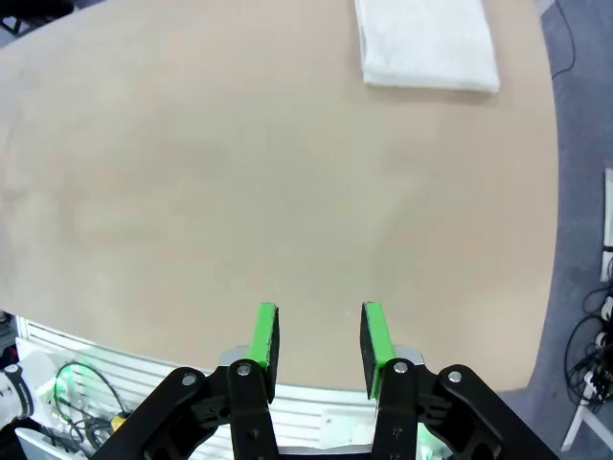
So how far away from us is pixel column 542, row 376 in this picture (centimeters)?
121.0
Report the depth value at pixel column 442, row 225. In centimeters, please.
39.5
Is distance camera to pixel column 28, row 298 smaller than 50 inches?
Yes.
